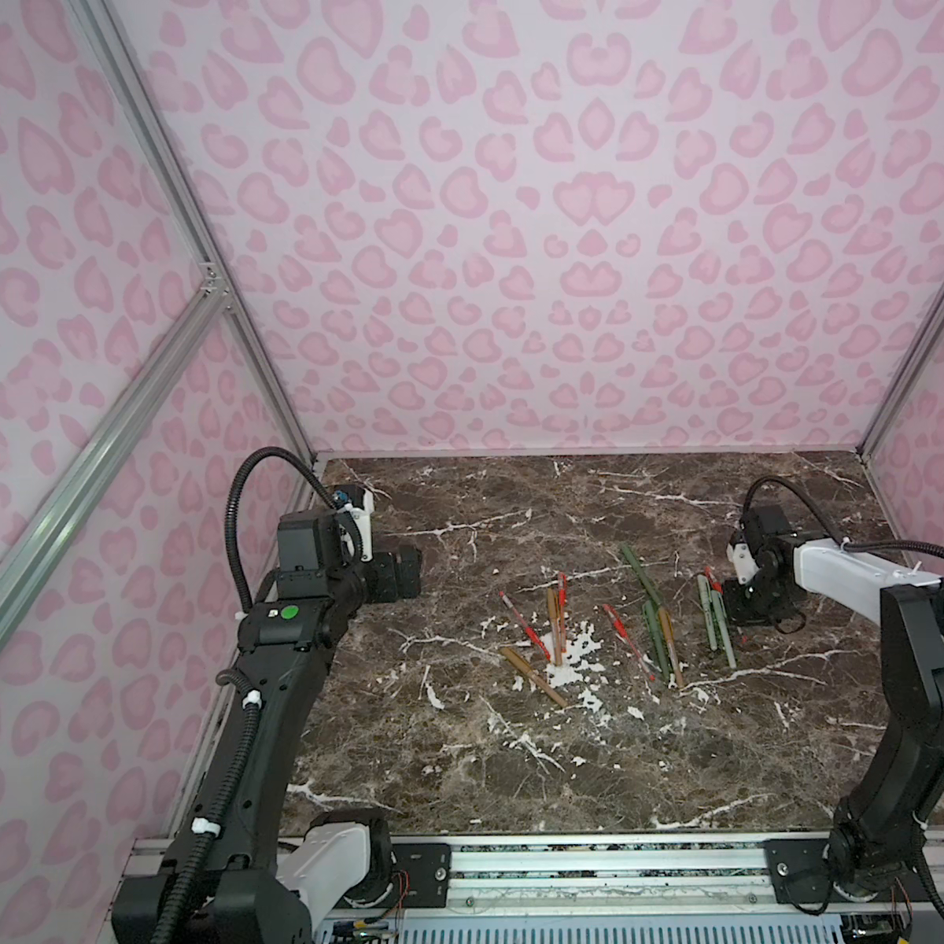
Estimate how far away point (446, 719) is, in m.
0.879
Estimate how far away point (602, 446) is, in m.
1.261
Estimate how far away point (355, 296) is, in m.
1.001
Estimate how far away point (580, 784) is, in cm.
82.3
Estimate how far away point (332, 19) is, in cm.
72.8
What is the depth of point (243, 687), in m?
0.491
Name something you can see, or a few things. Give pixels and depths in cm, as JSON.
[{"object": "gold pen", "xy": [519, 662], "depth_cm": 93.2}, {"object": "dark green pen long", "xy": [624, 546], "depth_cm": 107.0}, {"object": "gold pen thin", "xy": [665, 613], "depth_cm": 98.6}, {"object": "aluminium frame diagonal", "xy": [153, 374], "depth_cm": 78.7}, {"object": "gold pen", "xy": [553, 598], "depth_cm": 100.4}, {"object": "dark green pen short", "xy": [651, 617], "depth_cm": 97.4}]
